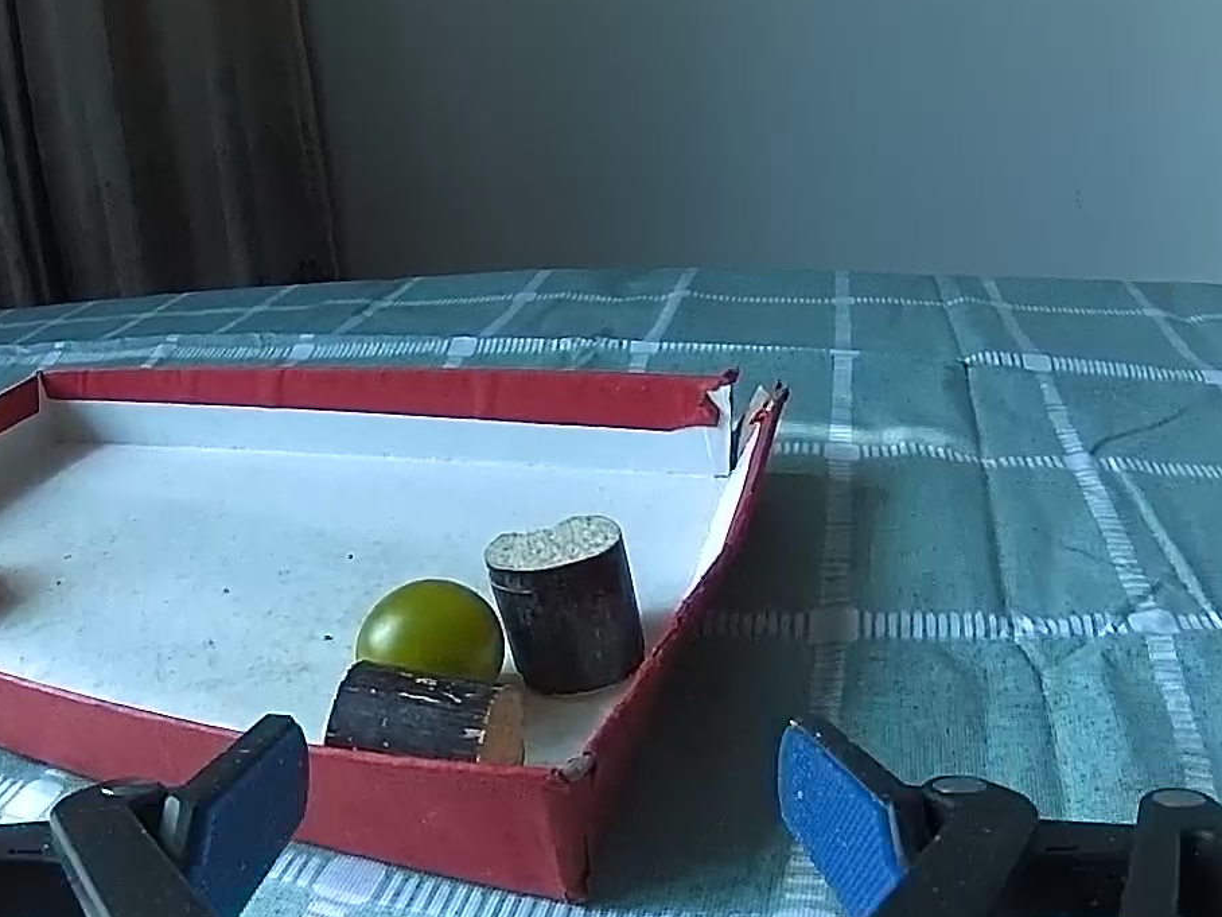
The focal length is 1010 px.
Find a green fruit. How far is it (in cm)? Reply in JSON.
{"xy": [429, 629], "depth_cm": 22.1}
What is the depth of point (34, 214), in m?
0.987
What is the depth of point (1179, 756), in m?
0.188
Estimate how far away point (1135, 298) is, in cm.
50.0
